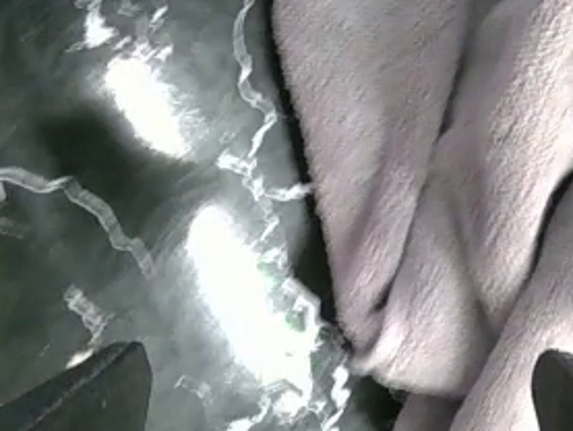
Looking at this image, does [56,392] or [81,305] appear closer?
[56,392]

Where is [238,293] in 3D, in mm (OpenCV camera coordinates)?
(-15, 25, 261)

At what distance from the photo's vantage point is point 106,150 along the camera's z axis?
0.24 metres

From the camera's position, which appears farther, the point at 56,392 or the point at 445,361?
the point at 445,361

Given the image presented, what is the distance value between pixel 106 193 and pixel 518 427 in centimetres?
14.2

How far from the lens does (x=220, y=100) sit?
248 millimetres

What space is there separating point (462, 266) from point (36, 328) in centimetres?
12.8

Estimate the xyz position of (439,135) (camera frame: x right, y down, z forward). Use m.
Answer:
(0.049, -0.025, 0.256)

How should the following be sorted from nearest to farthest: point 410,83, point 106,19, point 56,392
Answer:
point 56,392 → point 106,19 → point 410,83

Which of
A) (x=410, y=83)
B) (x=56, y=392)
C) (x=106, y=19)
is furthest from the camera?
(x=410, y=83)

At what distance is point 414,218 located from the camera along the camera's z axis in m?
0.26

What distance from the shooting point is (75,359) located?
9.74 inches

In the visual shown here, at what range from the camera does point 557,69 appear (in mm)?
195

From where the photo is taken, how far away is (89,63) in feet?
0.77

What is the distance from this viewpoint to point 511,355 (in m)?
0.23

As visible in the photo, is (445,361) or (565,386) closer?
(565,386)

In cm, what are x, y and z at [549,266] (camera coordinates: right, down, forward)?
(7.4, 1.4, 22.2)

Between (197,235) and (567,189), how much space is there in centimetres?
11.2

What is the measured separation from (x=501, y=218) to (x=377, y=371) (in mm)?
67

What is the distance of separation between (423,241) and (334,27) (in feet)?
0.23

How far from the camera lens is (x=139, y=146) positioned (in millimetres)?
243

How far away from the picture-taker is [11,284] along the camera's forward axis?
0.24m

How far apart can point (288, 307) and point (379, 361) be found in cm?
3.7
